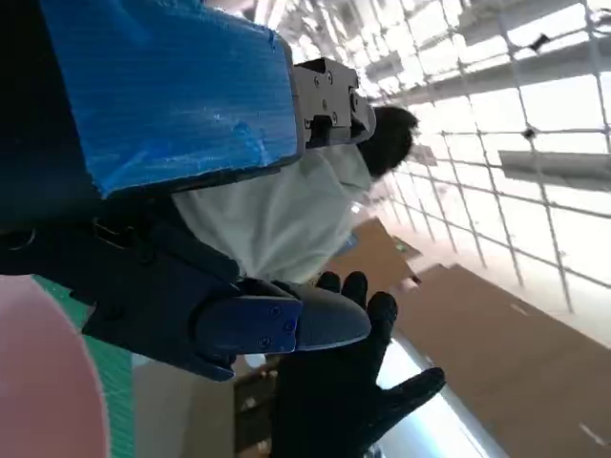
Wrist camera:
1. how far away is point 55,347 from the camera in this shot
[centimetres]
Measured from the camera, point 55,347 is 29.9 centimeters away.
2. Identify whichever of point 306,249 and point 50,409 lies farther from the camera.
In this photo, of point 306,249 and point 50,409, the more distant one is point 306,249.
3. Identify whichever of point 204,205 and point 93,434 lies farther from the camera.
Of point 204,205 and point 93,434, the one with the larger depth is point 204,205.
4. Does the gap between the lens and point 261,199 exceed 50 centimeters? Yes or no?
yes
